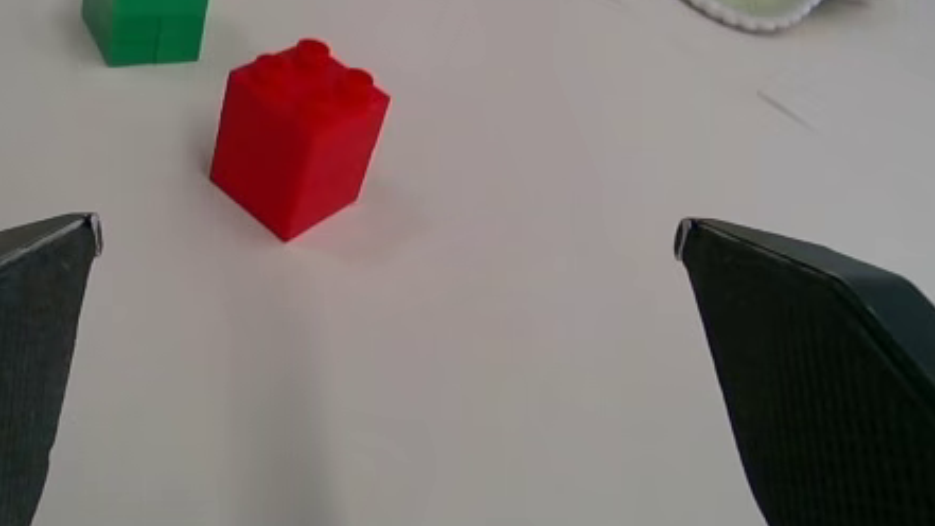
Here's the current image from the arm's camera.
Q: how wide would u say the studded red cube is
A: Approximately 41 millimetres.
